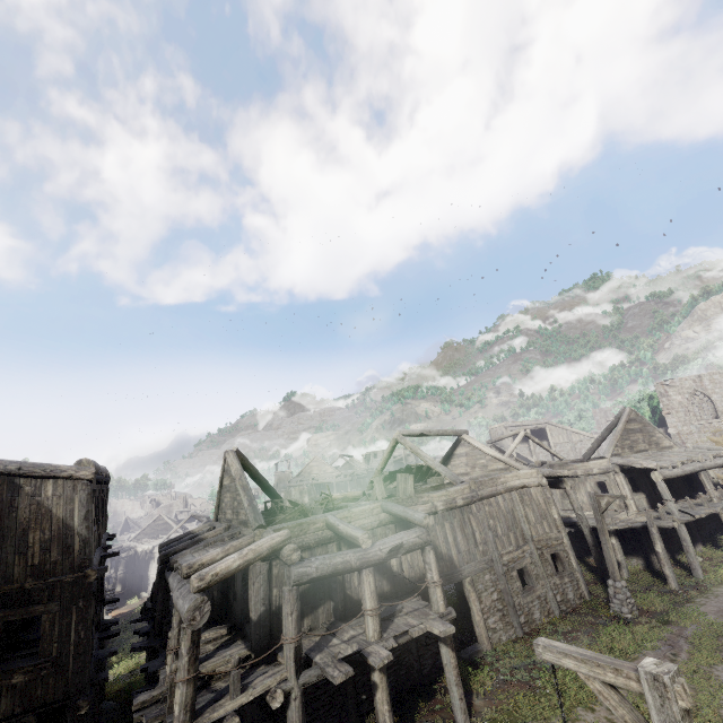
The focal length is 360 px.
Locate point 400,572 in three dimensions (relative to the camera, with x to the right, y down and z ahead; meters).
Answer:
(1.38, 7.48, 12.83)

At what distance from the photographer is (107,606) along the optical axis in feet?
88.1

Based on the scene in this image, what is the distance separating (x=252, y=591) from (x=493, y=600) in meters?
9.49

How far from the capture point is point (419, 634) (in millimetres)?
9945

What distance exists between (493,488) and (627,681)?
13061 millimetres

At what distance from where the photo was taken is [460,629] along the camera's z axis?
15219 millimetres

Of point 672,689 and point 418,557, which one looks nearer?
point 672,689

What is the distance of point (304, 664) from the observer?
9336 mm

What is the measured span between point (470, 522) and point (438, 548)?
2.04m

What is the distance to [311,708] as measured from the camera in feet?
33.3

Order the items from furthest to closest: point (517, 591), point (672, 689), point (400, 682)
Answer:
point (517, 591) → point (400, 682) → point (672, 689)

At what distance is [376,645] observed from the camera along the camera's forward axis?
30.7 feet

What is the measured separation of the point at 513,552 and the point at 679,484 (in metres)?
16.8

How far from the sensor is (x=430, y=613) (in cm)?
1073

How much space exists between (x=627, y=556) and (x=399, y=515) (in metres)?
17.3

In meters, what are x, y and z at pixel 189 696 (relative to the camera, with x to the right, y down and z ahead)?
(-3.61, 7.02, 7.58)

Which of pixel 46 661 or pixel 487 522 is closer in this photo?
pixel 46 661

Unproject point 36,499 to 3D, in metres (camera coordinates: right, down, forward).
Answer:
(-8.64, 3.68, 9.62)

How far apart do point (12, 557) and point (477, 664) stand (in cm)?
1443

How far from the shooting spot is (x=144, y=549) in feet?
153

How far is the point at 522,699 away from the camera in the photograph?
10648 millimetres

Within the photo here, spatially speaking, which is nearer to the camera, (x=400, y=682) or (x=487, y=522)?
(x=400, y=682)

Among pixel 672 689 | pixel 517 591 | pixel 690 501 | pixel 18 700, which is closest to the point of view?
pixel 672 689
